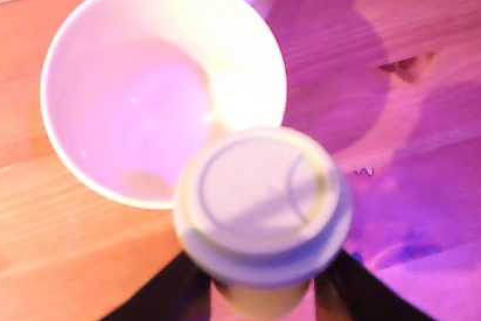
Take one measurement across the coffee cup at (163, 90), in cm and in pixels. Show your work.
Physical span ≈ 7.8 cm
Endpoints: (41, 102), (285, 79)
Span in pixels = √((285 - 41)² + (102 - 79)²) = 245 px
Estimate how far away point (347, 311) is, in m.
0.091
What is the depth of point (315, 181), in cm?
9.5
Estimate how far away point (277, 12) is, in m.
0.264
